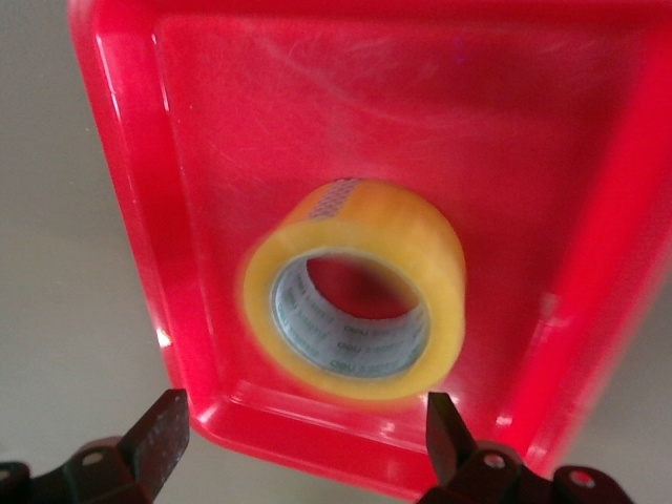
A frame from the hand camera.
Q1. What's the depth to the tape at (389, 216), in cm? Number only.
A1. 17.7

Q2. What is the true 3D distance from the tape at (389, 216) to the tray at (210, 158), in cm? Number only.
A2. 11.4

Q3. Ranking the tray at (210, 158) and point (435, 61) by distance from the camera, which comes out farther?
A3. tray at (210, 158)

